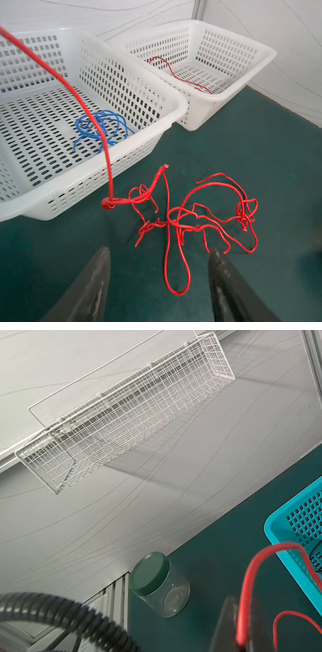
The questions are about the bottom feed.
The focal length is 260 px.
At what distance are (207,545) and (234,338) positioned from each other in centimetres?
48.4

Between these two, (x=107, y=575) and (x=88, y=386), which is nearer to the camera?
(x=88, y=386)

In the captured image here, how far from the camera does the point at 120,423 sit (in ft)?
2.02

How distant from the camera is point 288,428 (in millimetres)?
656

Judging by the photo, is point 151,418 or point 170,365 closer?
point 170,365

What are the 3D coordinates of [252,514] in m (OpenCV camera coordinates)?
(0.239, 0.060, 0.638)

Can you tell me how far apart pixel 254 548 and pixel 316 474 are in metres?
0.25

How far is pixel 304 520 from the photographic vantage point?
44.3cm

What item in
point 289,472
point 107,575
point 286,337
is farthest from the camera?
point 107,575

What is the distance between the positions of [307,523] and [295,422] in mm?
334

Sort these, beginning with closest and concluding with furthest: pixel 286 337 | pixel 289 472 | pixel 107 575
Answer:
pixel 286 337 < pixel 289 472 < pixel 107 575

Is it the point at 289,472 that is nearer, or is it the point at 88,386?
the point at 88,386

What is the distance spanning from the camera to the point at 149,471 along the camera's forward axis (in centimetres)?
68.0

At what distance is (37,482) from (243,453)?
48.8 cm

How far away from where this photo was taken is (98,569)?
0.79 m

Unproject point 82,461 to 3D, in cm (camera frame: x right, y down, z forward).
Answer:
(-15.7, -6.3, 63.1)

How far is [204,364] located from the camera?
1.824 ft

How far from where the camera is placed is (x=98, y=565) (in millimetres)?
781

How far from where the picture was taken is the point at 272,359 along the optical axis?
1.888 feet

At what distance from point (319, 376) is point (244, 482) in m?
0.35

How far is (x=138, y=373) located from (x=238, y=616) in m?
0.56

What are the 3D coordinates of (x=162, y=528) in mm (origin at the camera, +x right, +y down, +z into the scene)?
(14, 96, 753)

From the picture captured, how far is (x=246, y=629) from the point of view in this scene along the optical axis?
75mm
